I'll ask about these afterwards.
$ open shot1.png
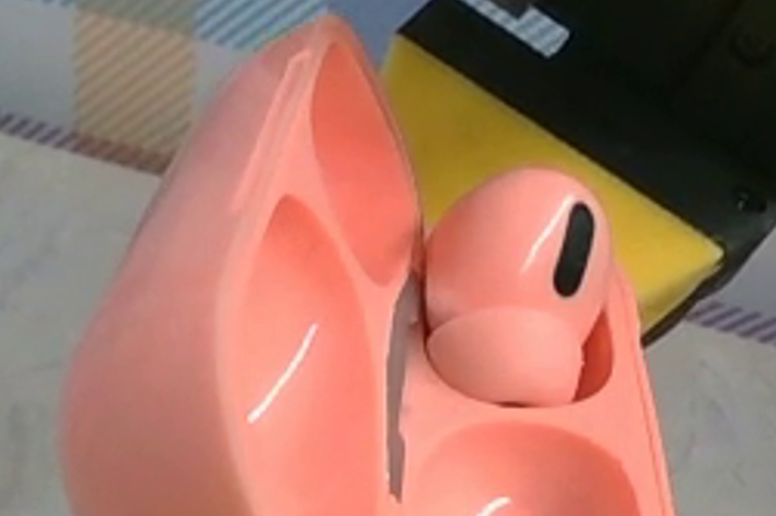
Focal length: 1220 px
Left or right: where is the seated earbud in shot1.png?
right
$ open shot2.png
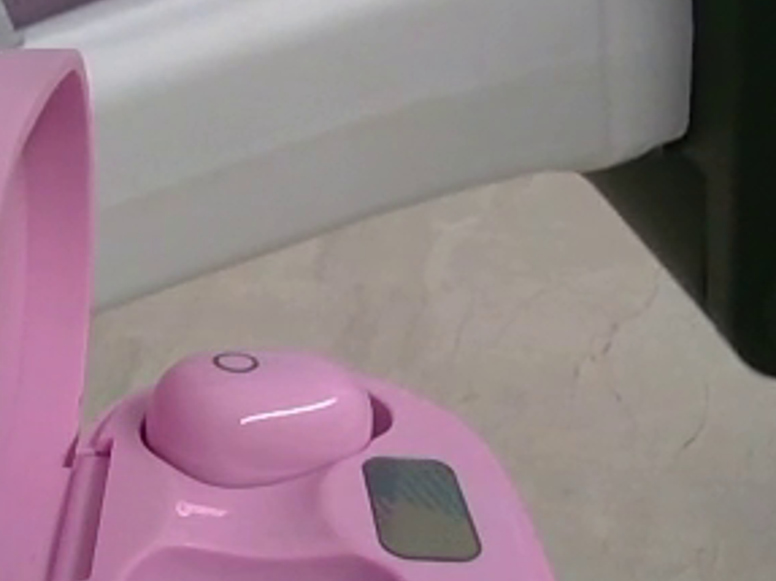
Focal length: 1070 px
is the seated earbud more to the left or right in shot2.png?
left
